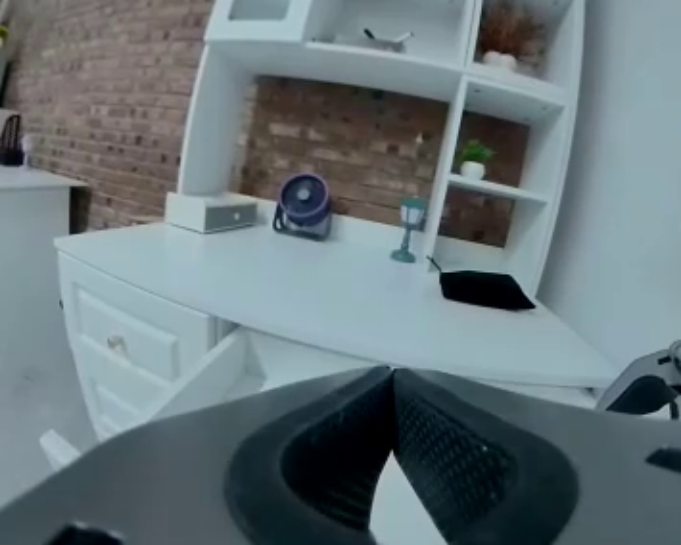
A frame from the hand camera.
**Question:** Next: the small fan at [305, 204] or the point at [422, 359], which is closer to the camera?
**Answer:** the point at [422, 359]

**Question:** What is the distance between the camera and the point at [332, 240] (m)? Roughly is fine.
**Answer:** approx. 0.89 metres

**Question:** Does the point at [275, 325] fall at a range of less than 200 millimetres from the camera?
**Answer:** no

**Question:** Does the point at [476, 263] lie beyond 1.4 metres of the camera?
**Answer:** no

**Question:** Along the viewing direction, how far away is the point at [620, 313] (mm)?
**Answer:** approx. 494 millimetres

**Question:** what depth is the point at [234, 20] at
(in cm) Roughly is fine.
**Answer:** approx. 59 centimetres

